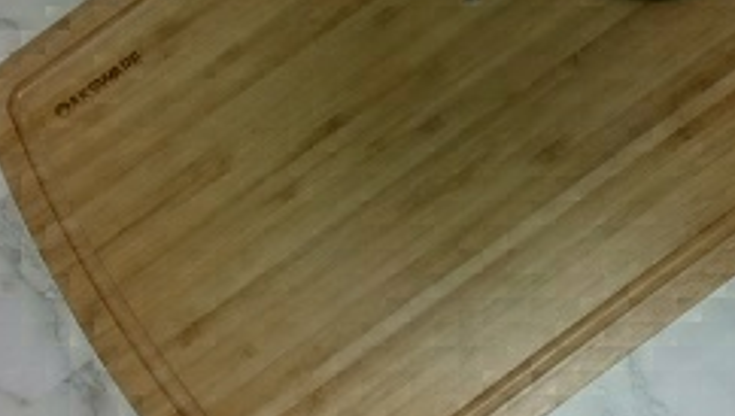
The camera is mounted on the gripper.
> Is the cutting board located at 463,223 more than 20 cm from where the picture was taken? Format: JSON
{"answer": true}
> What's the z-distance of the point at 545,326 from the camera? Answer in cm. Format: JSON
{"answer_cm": 43.3}
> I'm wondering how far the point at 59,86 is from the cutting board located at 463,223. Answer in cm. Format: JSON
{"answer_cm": 21.7}
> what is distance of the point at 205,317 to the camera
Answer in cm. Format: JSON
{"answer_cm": 45.3}
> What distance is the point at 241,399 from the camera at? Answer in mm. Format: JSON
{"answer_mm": 445}
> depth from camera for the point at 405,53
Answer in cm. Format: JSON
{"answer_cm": 45.9}
